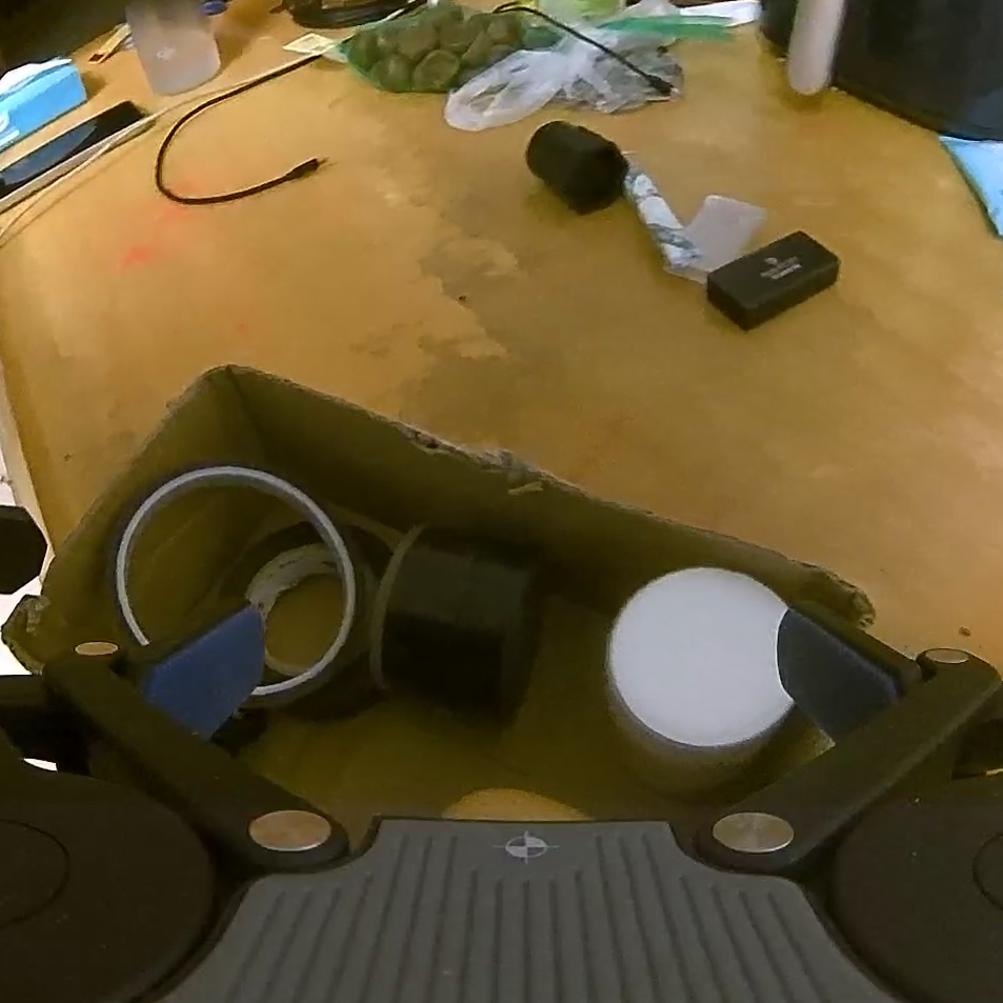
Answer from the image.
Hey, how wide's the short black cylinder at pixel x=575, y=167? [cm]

4.2 centimeters

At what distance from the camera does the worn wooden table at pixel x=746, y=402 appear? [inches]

13.4 inches

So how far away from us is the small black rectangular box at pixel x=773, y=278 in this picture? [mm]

367 millimeters

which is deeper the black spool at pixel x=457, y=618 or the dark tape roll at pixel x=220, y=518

the dark tape roll

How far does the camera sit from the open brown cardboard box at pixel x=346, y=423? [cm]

26.0 centimeters

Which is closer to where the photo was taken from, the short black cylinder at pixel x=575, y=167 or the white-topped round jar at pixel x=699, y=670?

the white-topped round jar

